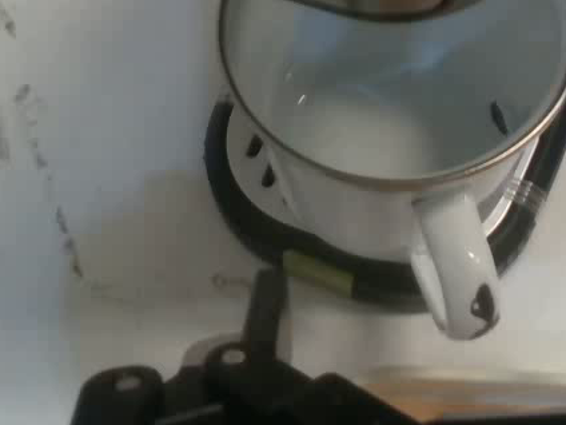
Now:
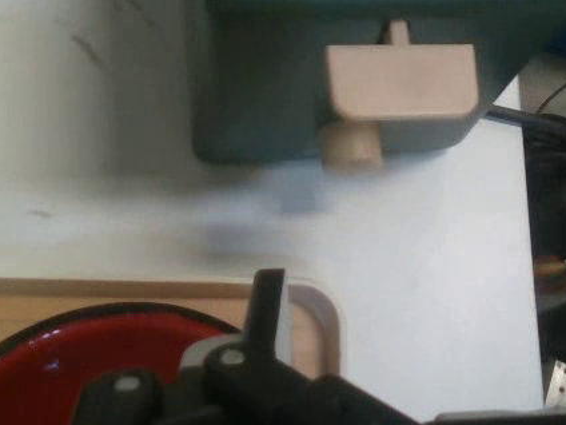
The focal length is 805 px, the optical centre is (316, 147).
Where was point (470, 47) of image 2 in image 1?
out of view
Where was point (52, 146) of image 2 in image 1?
out of view
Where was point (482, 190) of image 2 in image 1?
out of view
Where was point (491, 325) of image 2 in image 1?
out of view
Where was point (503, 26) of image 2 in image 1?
out of view
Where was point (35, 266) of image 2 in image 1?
out of view
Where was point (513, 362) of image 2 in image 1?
out of view
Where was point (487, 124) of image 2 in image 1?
out of view
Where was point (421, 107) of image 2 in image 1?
out of view
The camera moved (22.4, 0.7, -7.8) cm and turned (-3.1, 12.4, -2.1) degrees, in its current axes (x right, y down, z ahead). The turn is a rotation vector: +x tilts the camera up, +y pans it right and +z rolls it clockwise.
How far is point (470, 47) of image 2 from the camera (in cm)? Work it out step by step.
Match in image 1: out of view, so can't triangulate
Estimated depth ≈ 26.9 cm
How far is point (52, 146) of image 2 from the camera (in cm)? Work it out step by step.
Match in image 1: out of view, so can't triangulate
Estimated depth ≈ 37.9 cm
